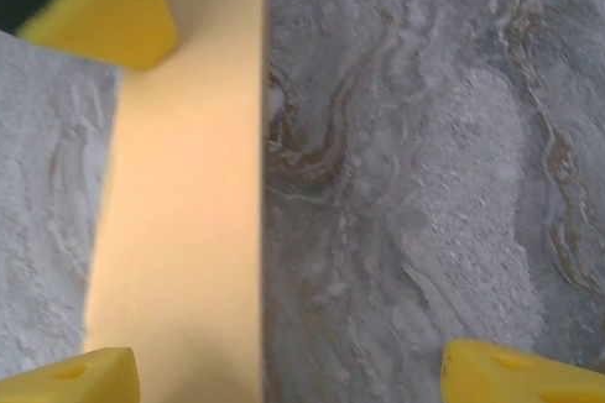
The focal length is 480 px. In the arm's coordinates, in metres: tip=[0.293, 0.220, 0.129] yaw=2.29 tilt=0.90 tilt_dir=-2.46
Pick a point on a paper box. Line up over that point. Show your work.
Paper box: pixel (189, 235)
Spot straight below the gripper: (276, 397)
Gap right in the picture ≈ -0.023 m
Gap up in the picture ≈ 0.032 m
Picture right, in the arm's axes = (cos(yaw), sin(yaw)) = (cos(2.29), sin(2.29)) = (-0.659, 0.752)
Picture up, in the arm's axes = (-sin(yaw), cos(yaw)) = (-0.752, -0.659)
Move = gap right × picture right + gap up × picture up = -0.023 × (-0.659, 0.752) + 0.032 × (-0.752, -0.659) = (-0.009, -0.038) m
Goal = tip + move = (0.293, 0.220) + (-0.009, -0.038) = (0.284, 0.182) m
Distance to move = √((-0.009)² + (-0.038)²) = 0.039 m
Lined up before moving (within 0.02 m)? 0.039 ≥ 0.02, so no
